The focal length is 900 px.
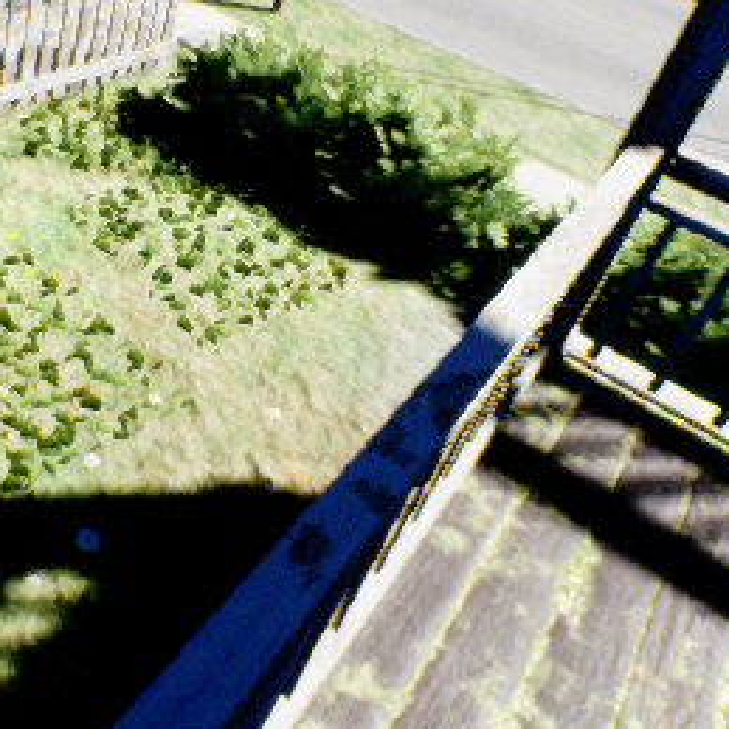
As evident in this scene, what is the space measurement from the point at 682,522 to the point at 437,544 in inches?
41.5

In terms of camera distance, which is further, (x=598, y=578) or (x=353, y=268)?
(x=353, y=268)

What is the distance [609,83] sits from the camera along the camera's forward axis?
11.5 metres

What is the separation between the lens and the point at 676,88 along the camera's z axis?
341 centimetres

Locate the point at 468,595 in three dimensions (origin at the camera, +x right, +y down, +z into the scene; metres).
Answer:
(0.29, 0.70, 3.04)

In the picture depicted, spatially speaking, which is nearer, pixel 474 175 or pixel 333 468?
pixel 333 468

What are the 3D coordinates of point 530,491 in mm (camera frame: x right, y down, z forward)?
(559, 432, 3528)

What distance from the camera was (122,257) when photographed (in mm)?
5421

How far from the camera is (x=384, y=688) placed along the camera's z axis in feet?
8.76

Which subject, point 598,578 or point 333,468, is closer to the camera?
point 598,578

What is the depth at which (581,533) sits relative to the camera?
345 centimetres

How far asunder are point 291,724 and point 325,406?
2679 millimetres

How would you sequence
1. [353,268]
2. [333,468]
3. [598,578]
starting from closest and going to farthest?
[598,578] < [333,468] < [353,268]

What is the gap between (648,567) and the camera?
3.45 metres

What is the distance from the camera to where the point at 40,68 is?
6246 mm

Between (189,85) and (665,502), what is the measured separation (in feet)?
15.7

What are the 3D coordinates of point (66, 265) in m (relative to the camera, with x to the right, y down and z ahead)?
(-1.80, -0.59, 5.16)

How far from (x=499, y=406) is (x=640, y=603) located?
2.59 ft

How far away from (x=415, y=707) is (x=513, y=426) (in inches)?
54.9

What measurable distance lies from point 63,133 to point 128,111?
76 cm

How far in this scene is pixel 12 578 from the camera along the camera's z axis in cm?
355

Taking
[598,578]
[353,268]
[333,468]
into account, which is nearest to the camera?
[598,578]

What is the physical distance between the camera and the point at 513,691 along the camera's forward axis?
2.84 metres
